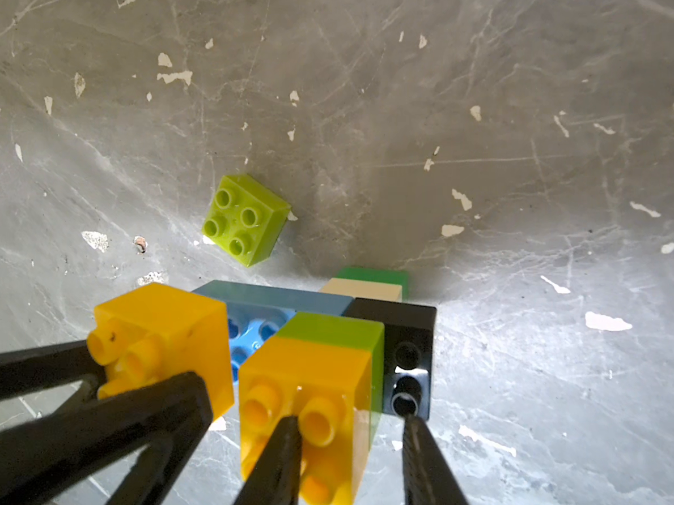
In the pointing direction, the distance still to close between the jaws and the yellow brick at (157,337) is 1.3 cm.
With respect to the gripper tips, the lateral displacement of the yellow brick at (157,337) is 5.0 cm to the left.
